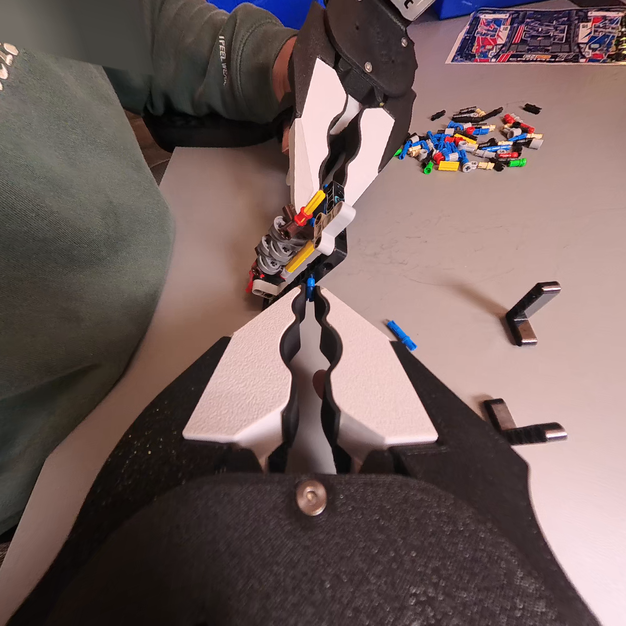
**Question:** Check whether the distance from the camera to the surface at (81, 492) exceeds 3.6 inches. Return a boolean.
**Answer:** true

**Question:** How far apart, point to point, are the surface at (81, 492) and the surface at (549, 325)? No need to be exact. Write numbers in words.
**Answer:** twelve inches

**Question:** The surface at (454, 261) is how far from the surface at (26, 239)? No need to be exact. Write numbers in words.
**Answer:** eleven inches

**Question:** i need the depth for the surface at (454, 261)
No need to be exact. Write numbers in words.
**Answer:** eight inches

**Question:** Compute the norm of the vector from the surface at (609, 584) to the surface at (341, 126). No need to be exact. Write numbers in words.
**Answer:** eleven inches

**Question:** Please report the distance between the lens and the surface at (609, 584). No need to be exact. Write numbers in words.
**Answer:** four inches

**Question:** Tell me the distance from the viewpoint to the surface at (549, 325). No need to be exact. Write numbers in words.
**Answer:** six inches

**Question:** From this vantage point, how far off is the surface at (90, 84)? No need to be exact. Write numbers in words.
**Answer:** eight inches

